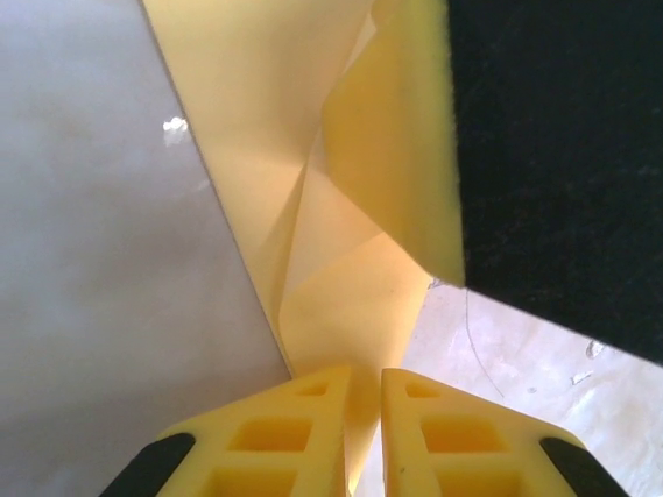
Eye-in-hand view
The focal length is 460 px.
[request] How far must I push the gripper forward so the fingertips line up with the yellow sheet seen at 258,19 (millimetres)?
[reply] 16
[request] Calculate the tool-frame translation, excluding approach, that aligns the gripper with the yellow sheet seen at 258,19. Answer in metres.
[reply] left: 0.019 / up: 0.069
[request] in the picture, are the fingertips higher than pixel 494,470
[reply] yes
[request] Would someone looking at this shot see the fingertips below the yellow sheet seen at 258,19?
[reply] yes
